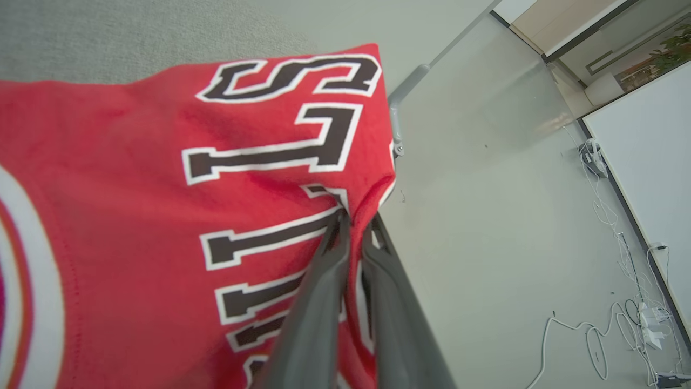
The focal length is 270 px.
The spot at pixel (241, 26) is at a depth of 25.7 centimeters.
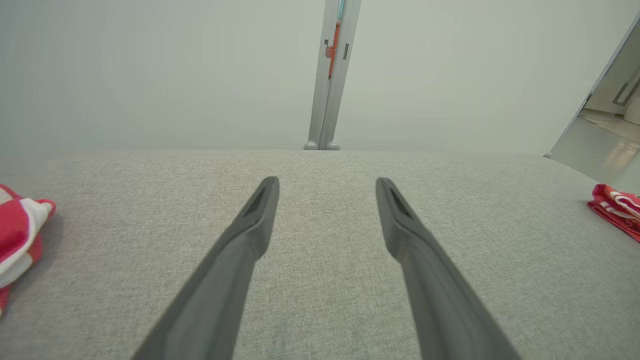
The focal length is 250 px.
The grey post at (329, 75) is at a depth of 61.1 centimeters.
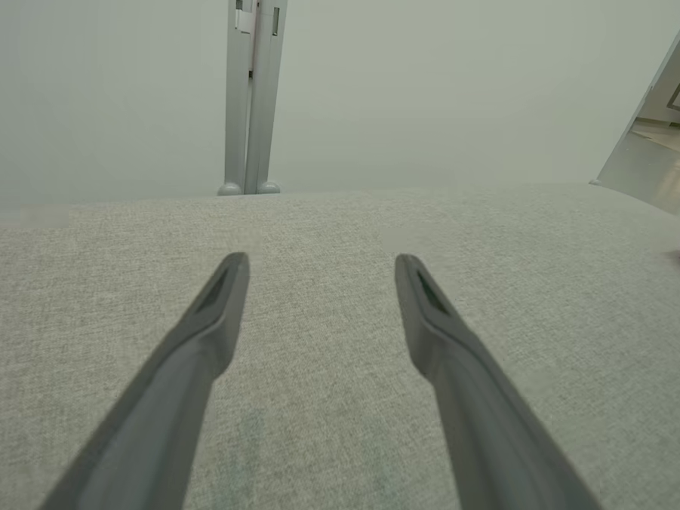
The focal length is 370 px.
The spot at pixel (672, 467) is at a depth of 16.3 centimeters.
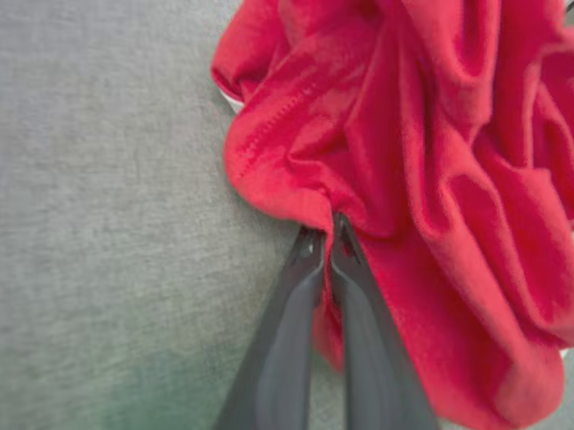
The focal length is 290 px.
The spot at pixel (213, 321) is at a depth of 9.4 centimeters.
